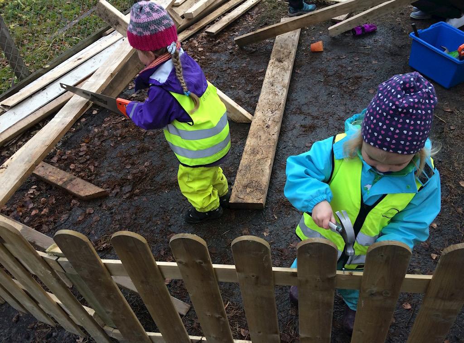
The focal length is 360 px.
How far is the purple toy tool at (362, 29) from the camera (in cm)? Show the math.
Opposite edges: (352, 33), (376, 26)
True size across the line of sight ≈ 40.4 cm
Size in the image = √((376 - 352)² + (33 - 26)²) = 25 px
Distance from the camera = focal length · true size / size in the image = 360 · 40.4 / 25 = 581.8 cm
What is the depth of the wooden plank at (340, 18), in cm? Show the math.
Opposite edges: (331, 20), (350, 14)
True size across the line of sight ≈ 34.2 cm
Size in the image = √((350 - 331)² + (20 - 14)²) = 20 px
Distance from the camera = focal length · true size / size in the image = 360 · 34.2 / 20 = 615.6 cm
